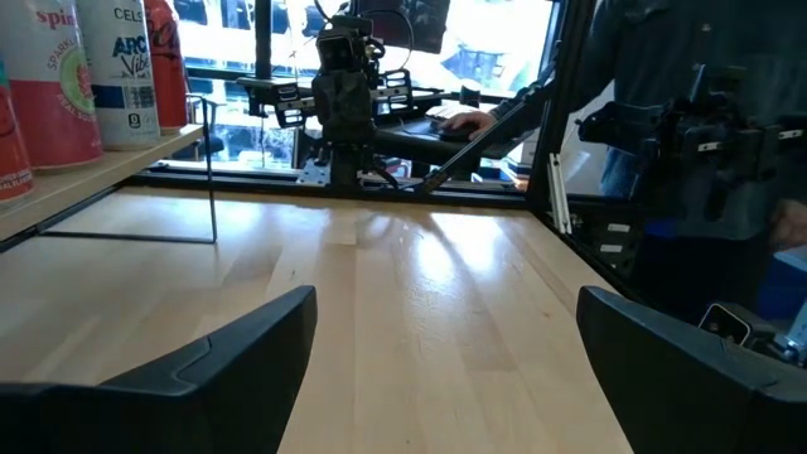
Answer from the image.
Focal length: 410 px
> What's the planar correction from the current tool axis to the red can at pixel [167, 101]?
left by 24.1 cm, up by 4.0 cm
> The red can at pixel [167, 101] — how far ahead of the fingertips along the approach axis?
30.9 cm
